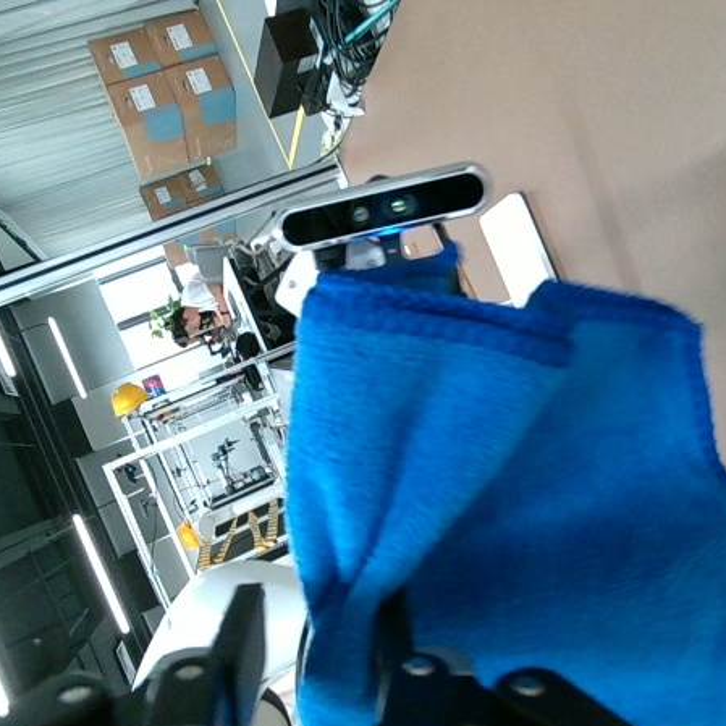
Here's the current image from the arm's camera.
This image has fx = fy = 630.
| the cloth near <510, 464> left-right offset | Right by 4.8 cm |
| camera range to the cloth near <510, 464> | 15.5 cm |
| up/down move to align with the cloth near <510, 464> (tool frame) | Up by 4.2 cm |
